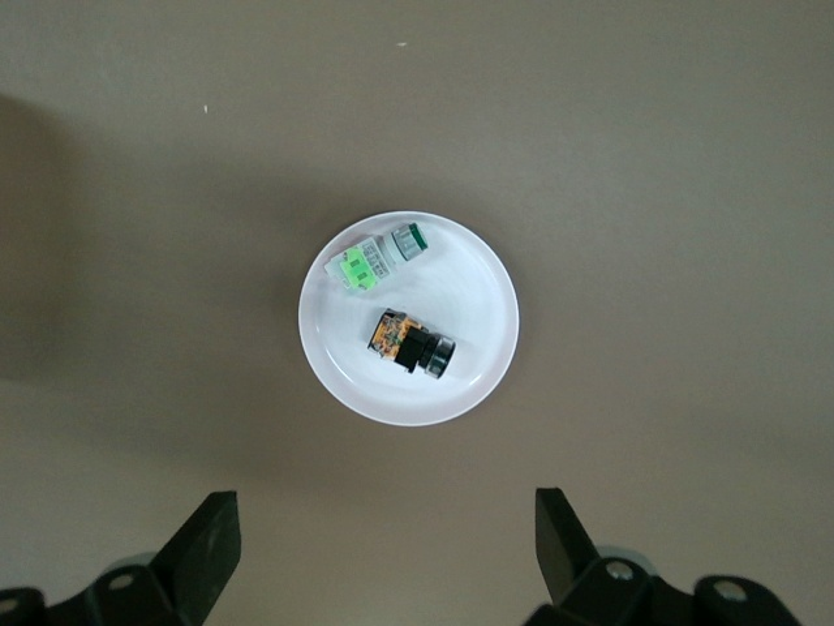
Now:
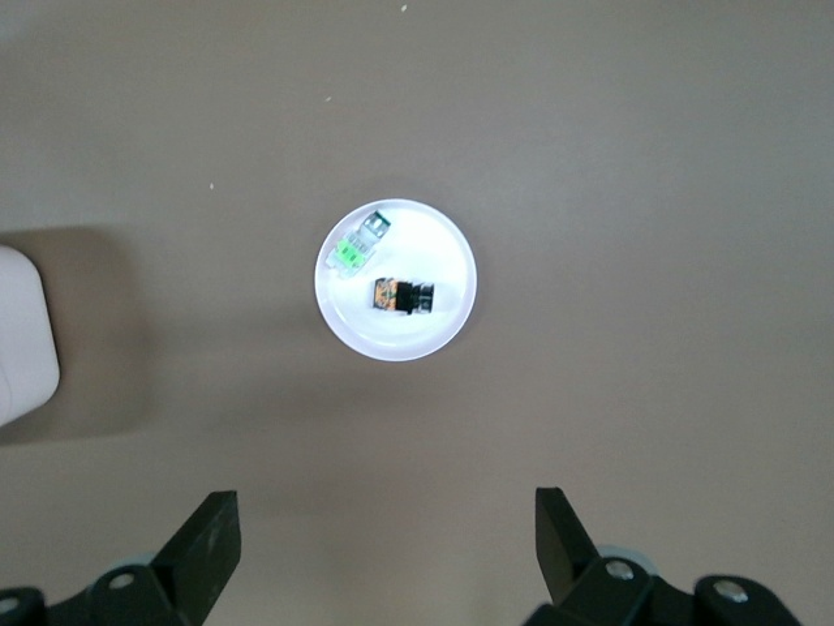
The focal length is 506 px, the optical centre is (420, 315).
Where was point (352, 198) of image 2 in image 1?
[388, 192]
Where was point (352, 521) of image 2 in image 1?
[258, 571]
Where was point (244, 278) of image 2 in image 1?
[214, 245]
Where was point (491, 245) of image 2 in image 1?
[547, 318]
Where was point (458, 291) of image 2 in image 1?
[482, 360]
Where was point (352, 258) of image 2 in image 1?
[361, 276]
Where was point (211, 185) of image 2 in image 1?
[207, 107]
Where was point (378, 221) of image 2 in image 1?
[411, 237]
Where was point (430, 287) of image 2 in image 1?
[450, 347]
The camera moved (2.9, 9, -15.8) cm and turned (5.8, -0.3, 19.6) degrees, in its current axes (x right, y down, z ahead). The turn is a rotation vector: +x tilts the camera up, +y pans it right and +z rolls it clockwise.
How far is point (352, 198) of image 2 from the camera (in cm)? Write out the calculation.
Same point in image 1: (388, 192)
Lens distortion: small
Without the rotation = (388, 192) rotated by (-5.8, 0.3, -19.6) degrees = (361, 261)
Disparity in y = 261 − 198 = 63 px
Pixels from centre = 261 − 315 = -54 px
Depth = (focal length × move down − pixels from centre × move ahead) / disparity = (506 × 9 − (-54) × (-15.8)) / 63 = (4554 − 853.2) / 63 = 3700.8 / 63 = 58.7 cm
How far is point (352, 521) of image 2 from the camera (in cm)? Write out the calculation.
Same point in image 1: (258, 571)
Lens distortion: small
Without the rotation = (258, 571) rotated by (-5.8, 0.3, -19.6) degrees = (361, 681)
Disparity in y = 681 − 521 = 160 px
Pixels from centre = 681 − 315 = 366 px
Depth = (focal length × move down − pixels from centre × move ahead) / disparity = (506 × 9 − 366 × (-15.8)) / 160 = (4554 − (-5782.8)) / 160 = 10336.8 / 160 = 64.6 cm
